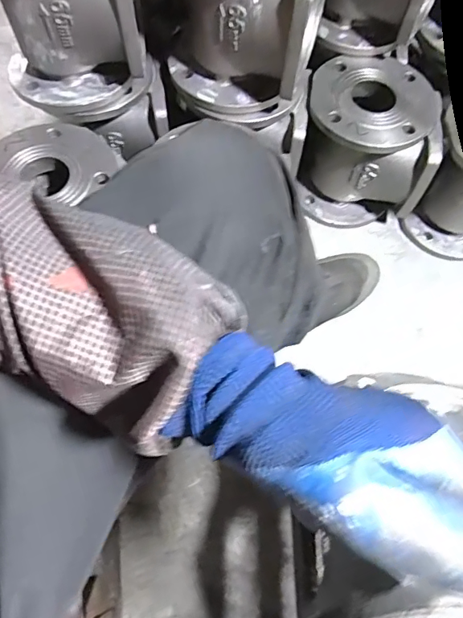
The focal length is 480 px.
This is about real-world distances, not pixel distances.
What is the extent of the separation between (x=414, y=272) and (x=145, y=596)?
0.608m

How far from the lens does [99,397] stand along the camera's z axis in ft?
0.755

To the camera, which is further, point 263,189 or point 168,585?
point 168,585

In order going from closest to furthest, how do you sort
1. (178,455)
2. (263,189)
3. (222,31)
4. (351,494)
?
1. (351,494)
2. (263,189)
3. (222,31)
4. (178,455)

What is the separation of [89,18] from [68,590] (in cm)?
56.4

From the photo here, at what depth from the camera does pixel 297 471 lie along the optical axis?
0.176 metres

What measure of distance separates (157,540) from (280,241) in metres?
0.476

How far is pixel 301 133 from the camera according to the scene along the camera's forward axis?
66.5cm

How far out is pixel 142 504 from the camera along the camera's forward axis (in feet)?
2.056

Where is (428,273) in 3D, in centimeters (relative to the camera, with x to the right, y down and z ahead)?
(31.9, -5.8, 77.1)

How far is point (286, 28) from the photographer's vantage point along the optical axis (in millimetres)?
528

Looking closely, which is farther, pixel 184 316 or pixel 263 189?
pixel 263 189

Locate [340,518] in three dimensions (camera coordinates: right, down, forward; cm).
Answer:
(3.8, 7.3, 16.7)

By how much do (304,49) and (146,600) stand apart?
0.729 meters

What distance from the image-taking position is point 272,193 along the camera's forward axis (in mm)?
292

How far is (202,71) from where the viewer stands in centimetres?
63.8

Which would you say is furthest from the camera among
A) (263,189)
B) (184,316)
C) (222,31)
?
(222,31)

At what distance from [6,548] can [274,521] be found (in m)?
0.413

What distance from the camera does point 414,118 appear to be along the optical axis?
25.77 inches

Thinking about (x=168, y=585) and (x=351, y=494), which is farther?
(x=168, y=585)

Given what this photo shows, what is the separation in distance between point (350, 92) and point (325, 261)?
9.54 inches

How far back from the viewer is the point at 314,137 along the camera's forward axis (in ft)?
2.200

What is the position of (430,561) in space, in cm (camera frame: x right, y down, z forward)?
(6.8, 8.6, 16.1)
